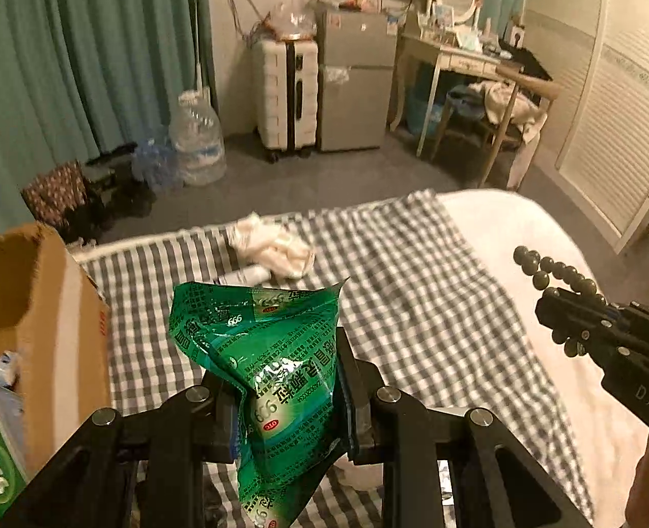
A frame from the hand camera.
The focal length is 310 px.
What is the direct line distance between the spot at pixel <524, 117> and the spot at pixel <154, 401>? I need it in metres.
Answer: My estimate is 1.60 m.
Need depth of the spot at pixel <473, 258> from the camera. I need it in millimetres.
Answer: 375 mm, roughly.
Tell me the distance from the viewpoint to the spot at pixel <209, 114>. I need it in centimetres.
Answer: It's roughly 115 cm from the lens.
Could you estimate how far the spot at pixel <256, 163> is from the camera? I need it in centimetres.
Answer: Its depth is about 149 cm.
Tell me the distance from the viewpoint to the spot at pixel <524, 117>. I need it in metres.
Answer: About 1.11 m.
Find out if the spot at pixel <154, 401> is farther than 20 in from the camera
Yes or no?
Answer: no
